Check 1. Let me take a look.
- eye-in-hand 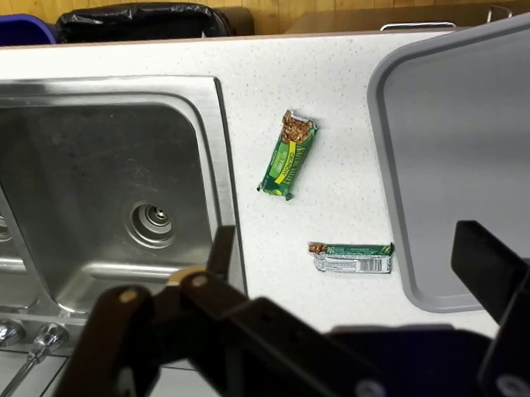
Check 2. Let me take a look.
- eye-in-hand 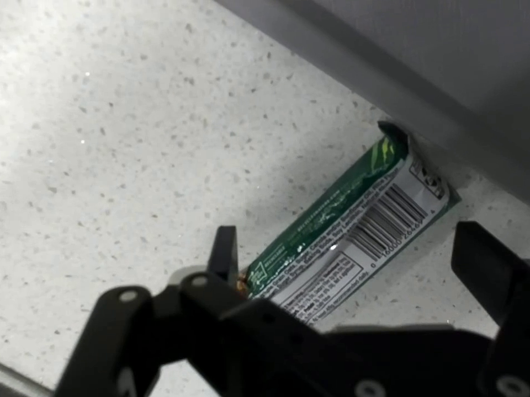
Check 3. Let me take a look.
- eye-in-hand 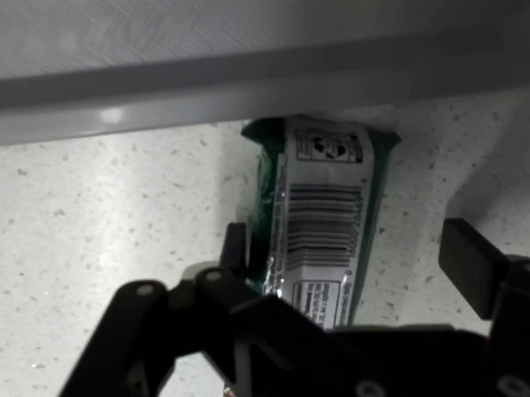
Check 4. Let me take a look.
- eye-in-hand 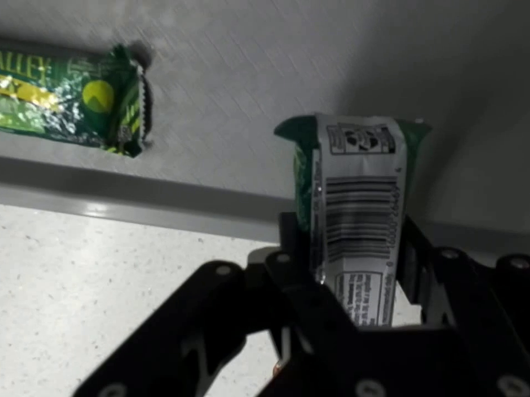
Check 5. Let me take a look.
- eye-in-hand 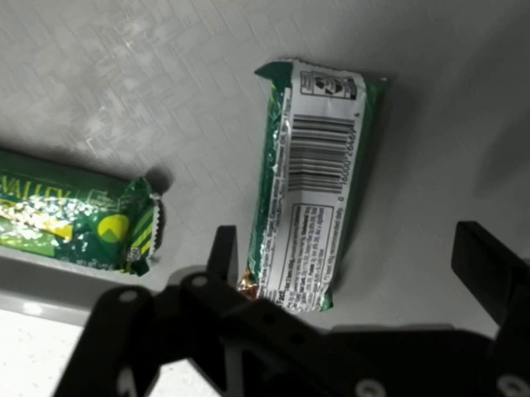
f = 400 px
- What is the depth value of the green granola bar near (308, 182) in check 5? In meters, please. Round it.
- 0.17 m.
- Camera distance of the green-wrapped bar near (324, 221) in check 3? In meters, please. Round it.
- 0.14 m.
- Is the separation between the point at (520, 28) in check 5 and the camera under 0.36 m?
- Yes.
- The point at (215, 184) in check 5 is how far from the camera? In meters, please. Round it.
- 0.19 m.
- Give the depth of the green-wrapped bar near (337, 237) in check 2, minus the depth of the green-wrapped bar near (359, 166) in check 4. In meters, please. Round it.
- 0.04 m.
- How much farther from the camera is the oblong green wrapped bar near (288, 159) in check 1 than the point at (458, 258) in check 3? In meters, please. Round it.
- 0.40 m.
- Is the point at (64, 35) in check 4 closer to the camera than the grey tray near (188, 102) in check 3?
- No.
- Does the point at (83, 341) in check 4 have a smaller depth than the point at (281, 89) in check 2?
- No.
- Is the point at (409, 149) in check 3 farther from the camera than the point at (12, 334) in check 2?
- No.
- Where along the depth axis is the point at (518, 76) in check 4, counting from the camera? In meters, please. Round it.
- 0.19 m.
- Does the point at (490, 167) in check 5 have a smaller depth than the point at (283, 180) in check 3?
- No.
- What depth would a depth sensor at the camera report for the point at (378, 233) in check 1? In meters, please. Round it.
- 0.60 m.
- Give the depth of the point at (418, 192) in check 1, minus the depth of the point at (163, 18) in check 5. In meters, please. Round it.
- 0.39 m.
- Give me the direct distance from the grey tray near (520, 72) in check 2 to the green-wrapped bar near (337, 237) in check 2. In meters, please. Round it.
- 0.11 m.
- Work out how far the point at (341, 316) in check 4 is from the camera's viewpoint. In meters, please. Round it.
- 0.09 m.
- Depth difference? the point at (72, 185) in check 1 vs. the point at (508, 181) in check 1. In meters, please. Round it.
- 0.28 m.
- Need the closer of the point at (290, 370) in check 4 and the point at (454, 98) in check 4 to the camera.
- The point at (290, 370) in check 4.
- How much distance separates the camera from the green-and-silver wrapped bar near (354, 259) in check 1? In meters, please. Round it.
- 0.63 m.
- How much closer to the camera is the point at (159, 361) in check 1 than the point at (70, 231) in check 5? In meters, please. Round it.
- 0.07 m.
